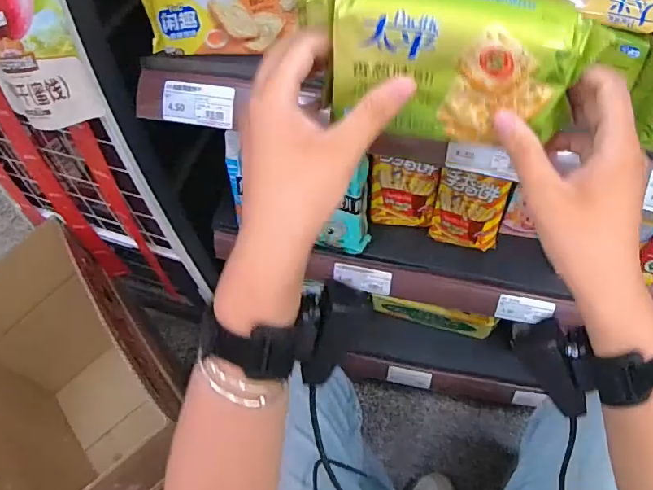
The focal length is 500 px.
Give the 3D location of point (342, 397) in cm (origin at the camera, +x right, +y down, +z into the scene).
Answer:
(1.5, 19.5, 62.8)

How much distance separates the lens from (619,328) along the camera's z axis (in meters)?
0.229

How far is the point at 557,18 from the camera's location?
0.702ft

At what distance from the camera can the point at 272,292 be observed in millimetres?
265

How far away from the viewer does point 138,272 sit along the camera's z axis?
2.555ft

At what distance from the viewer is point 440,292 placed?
0.664 meters

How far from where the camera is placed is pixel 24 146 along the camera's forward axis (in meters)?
0.601

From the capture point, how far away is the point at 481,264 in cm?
65.2

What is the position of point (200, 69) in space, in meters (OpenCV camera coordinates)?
(-0.123, -0.158, 0.438)

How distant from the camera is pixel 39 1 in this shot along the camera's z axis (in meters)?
0.307

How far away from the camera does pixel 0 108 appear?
512mm

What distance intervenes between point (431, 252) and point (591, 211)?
445 millimetres

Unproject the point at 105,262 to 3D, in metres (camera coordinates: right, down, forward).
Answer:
(-0.367, 0.031, 0.769)

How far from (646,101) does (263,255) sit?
0.325m

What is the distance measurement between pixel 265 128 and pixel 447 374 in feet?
2.436
